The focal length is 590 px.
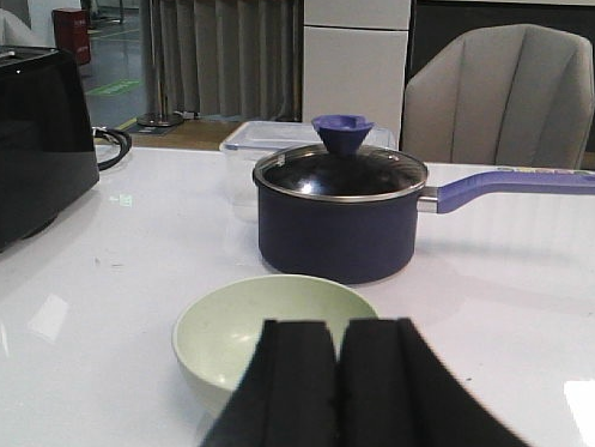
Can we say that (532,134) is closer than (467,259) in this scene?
No

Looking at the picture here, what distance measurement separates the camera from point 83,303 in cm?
51.6

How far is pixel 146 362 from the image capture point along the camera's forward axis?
0.444 m

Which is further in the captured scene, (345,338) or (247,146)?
(247,146)

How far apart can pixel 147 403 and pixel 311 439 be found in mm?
350

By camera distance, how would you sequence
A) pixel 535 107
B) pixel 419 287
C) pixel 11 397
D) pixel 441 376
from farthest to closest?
pixel 535 107 → pixel 419 287 → pixel 11 397 → pixel 441 376

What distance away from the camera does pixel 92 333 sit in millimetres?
476

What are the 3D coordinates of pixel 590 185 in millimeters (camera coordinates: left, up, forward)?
(-264, 34, 522)

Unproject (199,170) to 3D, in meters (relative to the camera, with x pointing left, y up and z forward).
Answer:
(0.141, 0.076, 0.853)

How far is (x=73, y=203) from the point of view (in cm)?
72.6

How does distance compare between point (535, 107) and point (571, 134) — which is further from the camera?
point (535, 107)

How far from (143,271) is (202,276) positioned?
58 millimetres

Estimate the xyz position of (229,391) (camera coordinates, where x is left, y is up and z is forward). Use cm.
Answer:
(3.7, -9.2, 33.3)

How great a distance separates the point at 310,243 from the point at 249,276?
2.92 inches

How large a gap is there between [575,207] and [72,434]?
635 millimetres

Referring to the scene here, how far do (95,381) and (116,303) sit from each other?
0.104m

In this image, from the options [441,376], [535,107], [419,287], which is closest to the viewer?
[441,376]

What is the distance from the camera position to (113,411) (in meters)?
0.395

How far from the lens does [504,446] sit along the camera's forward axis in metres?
0.075

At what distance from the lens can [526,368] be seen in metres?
0.439

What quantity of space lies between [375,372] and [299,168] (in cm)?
47.1

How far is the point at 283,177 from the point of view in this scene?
549 mm

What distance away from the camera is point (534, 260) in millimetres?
604
